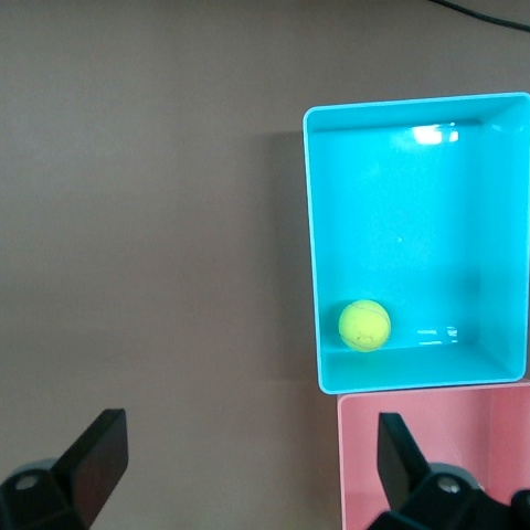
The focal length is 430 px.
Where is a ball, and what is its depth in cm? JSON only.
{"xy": [364, 325], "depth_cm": 52.3}
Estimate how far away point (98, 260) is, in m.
0.571
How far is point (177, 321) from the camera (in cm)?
58.5
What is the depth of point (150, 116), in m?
0.540
